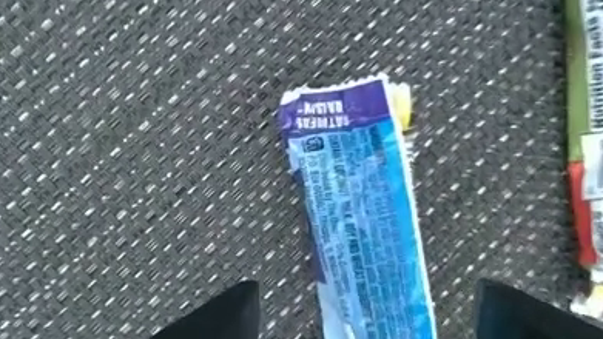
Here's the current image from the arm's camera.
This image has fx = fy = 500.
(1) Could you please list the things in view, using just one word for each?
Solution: Wrappers, mat, gripper
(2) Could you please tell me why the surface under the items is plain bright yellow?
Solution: The surface is actually dark grey with a pattern of small light flecks.
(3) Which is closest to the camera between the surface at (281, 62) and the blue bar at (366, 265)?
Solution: the blue bar at (366, 265)
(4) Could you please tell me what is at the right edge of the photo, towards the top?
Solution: A green and red wrapper
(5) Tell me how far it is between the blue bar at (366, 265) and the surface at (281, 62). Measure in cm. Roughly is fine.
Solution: 6 cm
